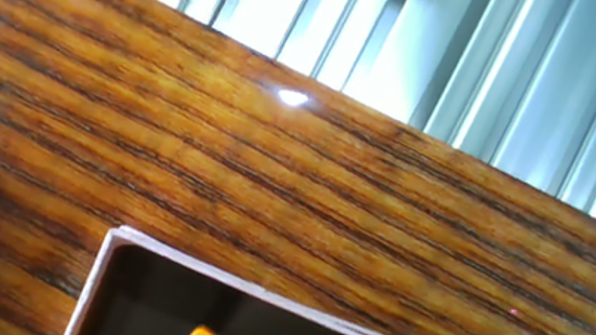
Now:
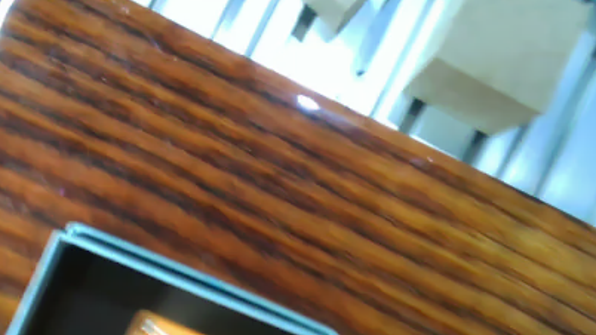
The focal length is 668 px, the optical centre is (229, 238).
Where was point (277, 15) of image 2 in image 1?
out of view
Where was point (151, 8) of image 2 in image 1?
out of view
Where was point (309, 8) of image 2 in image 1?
out of view
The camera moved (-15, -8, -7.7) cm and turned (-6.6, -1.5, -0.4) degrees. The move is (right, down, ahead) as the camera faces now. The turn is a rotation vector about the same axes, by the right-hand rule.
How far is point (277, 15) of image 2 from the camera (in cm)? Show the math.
Match in image 1: out of view, so can't triangulate
Depth by eye ≈ 42.3 cm
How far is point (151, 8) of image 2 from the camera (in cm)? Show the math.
Match in image 1: out of view, so can't triangulate
Depth by eye ≈ 42.4 cm
